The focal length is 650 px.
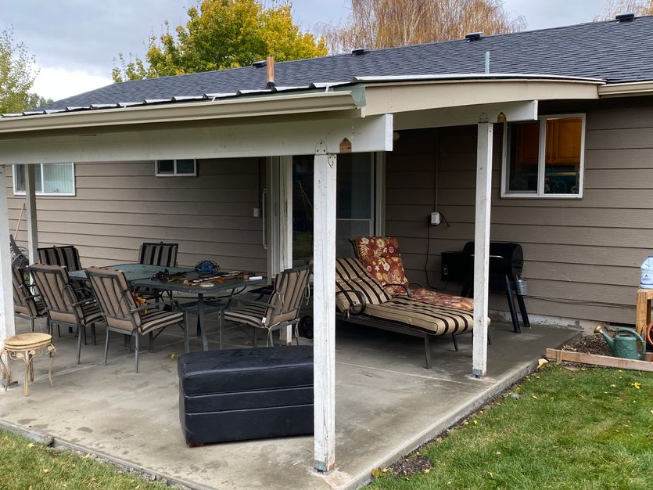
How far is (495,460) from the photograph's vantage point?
12.6ft

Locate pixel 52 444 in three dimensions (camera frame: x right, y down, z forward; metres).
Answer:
(-1.75, 1.27, 4.00)

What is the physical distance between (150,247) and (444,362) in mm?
4364

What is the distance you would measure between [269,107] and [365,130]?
493 mm

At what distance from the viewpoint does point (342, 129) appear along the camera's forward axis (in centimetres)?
333

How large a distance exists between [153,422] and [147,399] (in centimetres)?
50

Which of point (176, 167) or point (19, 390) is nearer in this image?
point (19, 390)

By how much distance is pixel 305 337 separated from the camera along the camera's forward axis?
266 inches

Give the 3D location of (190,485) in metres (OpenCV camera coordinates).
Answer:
(-0.73, 1.29, 3.41)

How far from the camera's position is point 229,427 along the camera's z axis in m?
3.92

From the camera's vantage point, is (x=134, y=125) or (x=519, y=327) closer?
(x=134, y=125)

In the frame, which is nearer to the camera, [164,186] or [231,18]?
[164,186]

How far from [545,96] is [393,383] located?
2588mm

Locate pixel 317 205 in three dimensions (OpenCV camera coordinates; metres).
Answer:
(-0.05, -0.21, 3.47)

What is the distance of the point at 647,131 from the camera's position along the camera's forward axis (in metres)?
6.59

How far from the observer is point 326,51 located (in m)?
24.3

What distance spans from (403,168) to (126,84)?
6385 millimetres

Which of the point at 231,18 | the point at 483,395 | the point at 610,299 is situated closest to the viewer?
the point at 483,395

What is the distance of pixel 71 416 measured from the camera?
4407 millimetres

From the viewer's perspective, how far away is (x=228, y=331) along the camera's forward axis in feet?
23.5

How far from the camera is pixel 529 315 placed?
734 centimetres

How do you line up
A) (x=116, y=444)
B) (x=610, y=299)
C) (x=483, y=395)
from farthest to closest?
(x=610, y=299)
(x=483, y=395)
(x=116, y=444)

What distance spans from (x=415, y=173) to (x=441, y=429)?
415cm
